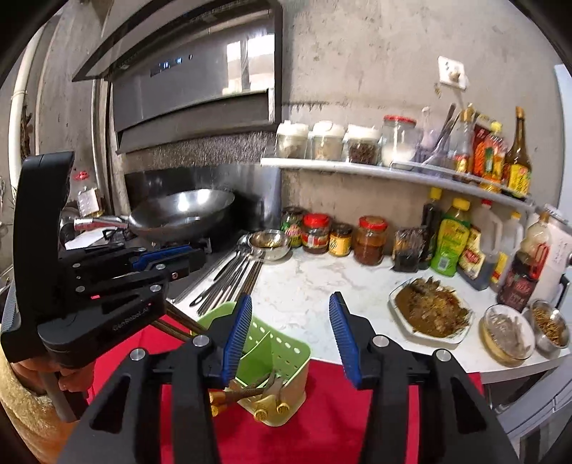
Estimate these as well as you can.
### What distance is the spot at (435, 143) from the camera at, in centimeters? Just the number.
41.0

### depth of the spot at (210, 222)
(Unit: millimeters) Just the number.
564

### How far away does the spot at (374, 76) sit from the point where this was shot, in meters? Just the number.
0.448

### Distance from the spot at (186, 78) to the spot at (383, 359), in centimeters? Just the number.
88.5

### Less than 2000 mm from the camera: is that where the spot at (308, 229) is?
Yes.

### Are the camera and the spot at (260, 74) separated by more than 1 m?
No.

